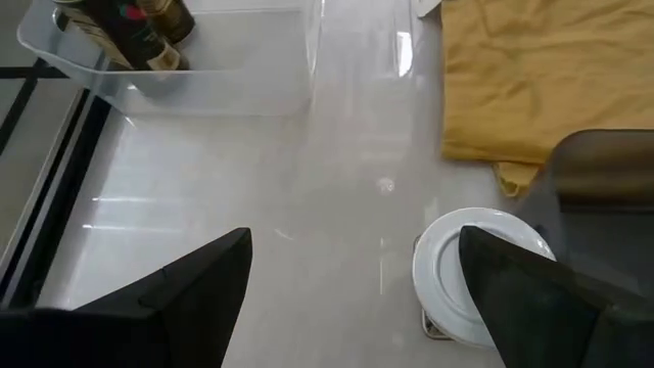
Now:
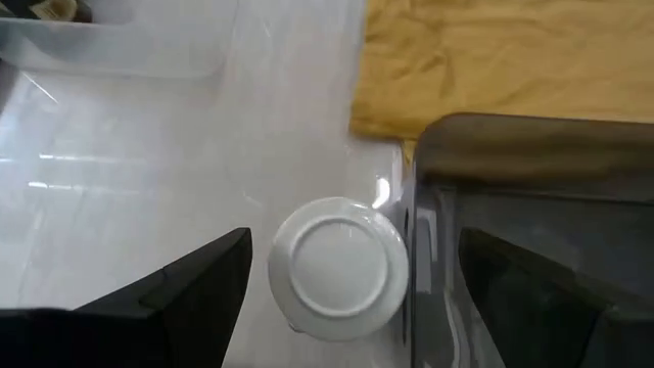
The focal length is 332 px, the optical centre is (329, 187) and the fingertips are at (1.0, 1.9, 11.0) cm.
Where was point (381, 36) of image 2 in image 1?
[463, 66]
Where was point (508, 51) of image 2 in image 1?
[590, 72]
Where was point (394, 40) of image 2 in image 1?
[477, 69]
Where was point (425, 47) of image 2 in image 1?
[508, 73]
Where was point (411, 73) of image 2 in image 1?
[498, 98]
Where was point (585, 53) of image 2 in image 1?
out of view
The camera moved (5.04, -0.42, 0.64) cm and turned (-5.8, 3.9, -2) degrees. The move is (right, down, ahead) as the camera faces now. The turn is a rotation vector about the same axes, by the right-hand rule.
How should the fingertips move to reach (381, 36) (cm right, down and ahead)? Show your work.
Same point in image 1: (463, 66)
Lens distortion: small
Without the rotation = (463, 66) rotated by (5.8, -3.9, 2) degrees = (447, 35)
Disparity in x = 447 - 381 = 66 px
Pixels from centre = 447 - 329 = 118 px
Depth = (focal length * move right - pixels from centre * move ahead) / disparity = (332 * 5.04 - 118 * 0.64) / 66 = (1673.28 - 75.52) / 66 = 1597.76 / 66 = 24.2 cm
Right of the camera = (x - centre x) * depth / focal length = (381 - 329) * 24.2 / 332 = 3.8 cm
Down from the camera = (y - centre y) * depth / focal length = (36 - 187) * 24.2 / 332 = -11.0 cm
Offset = (right, down, depth) - fingertips = (3.8, -11.0, 24.2) - (1.0, 1.9, 11.0) = (2.8, -12.9, 13.2) cm
If I closed now, would that point be between the fingertips? no
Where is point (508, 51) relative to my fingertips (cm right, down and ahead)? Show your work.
Same point in image 1: (590, 72)
Lens distortion: small
Without the rotation = (590, 72) rotated by (5.8, -3.9, 2) degrees = (569, 49)
Disparity in x = 569 - 508 = 61 px
Pixels from centre = 569 - 329 = 240 px
Depth = (focal length * move right - pixels from centre * move ahead) / disparity = (332 * 5.04 - 240 * 0.64) / 61 = (1673.28 - 153.6) / 61 = 1519.68 / 61 = 24.9 cm
Right of the camera ≈ 13.6 cm
Down from the camera ≈ -10.3 cm
Offset = (right, down, depth) - fingertips = (13.6, -10.3, 24.9) - (1.0, 1.9, 11.0) = (12.6, -12.2, 13.9) cm
If I closed now, would that point be between the fingertips? no
